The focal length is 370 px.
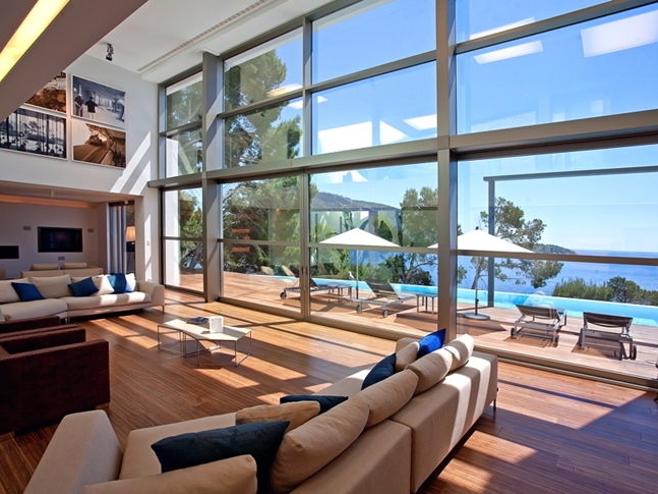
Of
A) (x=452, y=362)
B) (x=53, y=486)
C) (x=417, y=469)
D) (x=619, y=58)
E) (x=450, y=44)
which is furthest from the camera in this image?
(x=450, y=44)

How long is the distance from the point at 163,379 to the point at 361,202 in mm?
3787

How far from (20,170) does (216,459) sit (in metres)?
8.61

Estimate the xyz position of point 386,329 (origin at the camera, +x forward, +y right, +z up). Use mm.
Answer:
(5841, 914, -1293)

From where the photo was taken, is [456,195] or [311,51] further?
[311,51]

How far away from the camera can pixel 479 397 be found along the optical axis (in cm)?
287

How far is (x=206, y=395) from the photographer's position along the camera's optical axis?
3.70 metres

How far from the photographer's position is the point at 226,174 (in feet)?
26.2

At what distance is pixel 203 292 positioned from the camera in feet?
28.6

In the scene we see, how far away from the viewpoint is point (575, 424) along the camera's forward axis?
3135 mm

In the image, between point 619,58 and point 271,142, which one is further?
point 271,142

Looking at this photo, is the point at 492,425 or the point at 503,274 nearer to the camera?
the point at 492,425

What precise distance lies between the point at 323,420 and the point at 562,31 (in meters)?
5.01

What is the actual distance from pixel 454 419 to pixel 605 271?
9.59 feet

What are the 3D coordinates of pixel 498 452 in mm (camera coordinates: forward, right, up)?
(2725, 1255, -1517)

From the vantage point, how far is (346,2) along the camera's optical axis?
19.9 feet

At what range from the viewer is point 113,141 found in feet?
29.3

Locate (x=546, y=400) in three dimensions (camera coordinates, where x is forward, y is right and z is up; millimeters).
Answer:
(3582, 2121, -1495)

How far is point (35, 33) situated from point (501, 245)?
4.82 m

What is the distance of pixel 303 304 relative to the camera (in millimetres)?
6933

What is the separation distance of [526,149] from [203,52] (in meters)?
6.96

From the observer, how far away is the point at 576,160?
420cm

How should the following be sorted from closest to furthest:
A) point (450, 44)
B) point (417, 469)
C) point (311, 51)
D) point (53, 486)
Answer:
point (53, 486) < point (417, 469) < point (450, 44) < point (311, 51)
